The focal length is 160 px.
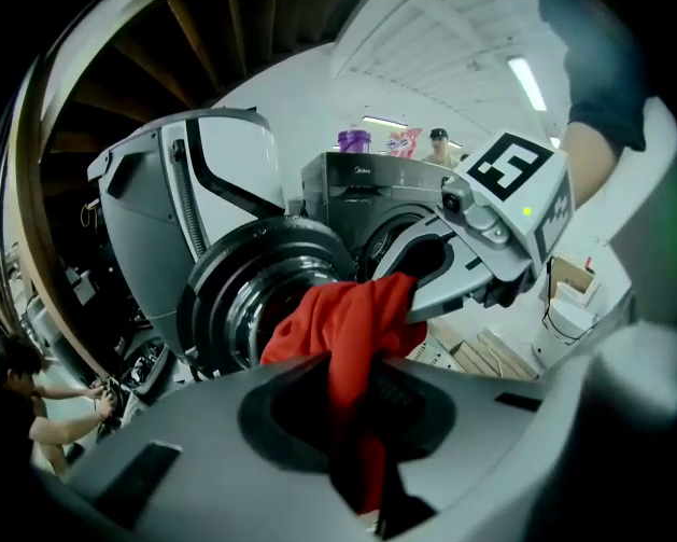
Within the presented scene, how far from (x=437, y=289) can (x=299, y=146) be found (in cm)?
184.1

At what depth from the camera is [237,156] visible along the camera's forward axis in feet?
1.24

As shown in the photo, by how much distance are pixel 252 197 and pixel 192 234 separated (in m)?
0.22

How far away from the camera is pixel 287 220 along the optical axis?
0.985 feet

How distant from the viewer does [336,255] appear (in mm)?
408

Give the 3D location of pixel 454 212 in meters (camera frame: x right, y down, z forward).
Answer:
(0.100, -0.050, 0.118)

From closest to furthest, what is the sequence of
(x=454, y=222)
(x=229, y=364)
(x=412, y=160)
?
1. (x=454, y=222)
2. (x=229, y=364)
3. (x=412, y=160)

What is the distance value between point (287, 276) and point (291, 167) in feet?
5.27

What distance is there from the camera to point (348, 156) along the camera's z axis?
1.269 ft

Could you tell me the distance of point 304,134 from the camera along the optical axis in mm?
1320

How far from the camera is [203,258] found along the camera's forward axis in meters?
0.23

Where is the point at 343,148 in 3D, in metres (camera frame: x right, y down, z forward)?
(0.026, -0.588, 0.665)

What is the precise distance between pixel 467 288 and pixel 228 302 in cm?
32.6

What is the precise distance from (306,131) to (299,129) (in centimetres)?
6.9

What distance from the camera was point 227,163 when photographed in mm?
369

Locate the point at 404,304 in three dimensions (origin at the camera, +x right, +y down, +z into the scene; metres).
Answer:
(0.049, 0.025, 0.115)

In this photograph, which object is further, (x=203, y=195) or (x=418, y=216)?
(x=418, y=216)

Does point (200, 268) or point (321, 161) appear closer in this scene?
point (200, 268)

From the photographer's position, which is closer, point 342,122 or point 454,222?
point 454,222

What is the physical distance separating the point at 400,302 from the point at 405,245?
0.07 metres

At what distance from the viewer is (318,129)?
53.23 inches

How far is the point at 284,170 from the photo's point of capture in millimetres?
1428

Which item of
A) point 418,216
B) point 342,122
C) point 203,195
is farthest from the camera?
point 342,122
